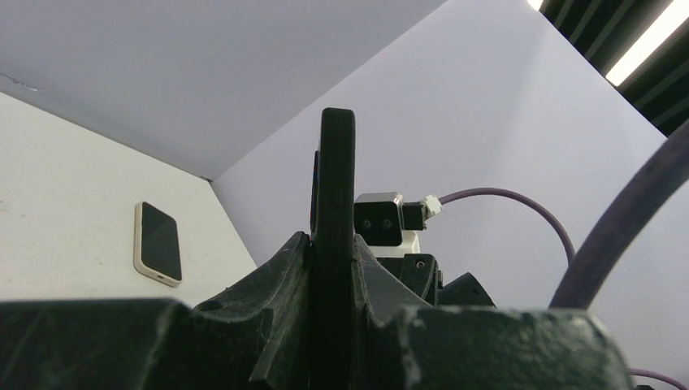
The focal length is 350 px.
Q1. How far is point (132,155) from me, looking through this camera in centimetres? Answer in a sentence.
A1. I'd estimate 65.4 centimeters.

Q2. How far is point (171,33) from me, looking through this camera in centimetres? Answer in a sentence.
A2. I'd estimate 57.1 centimeters.

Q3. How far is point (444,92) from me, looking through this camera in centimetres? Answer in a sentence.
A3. I'd estimate 87.1 centimeters.

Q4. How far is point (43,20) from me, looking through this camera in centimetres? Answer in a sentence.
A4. I'd estimate 46.1 centimeters.

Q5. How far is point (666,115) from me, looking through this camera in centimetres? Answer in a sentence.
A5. I'd estimate 214.6 centimeters.

